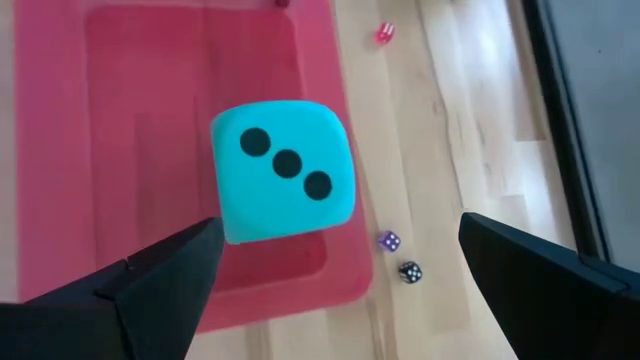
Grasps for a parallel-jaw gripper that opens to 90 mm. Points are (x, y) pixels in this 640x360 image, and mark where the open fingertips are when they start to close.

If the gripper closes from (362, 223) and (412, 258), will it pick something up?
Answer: No

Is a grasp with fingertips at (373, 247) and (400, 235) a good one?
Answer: Yes

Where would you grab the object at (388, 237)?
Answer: [[373, 235], [401, 247]]

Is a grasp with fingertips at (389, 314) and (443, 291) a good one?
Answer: No

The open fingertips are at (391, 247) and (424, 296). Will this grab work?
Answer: No

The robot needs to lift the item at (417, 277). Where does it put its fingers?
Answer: [[404, 295], [410, 249]]

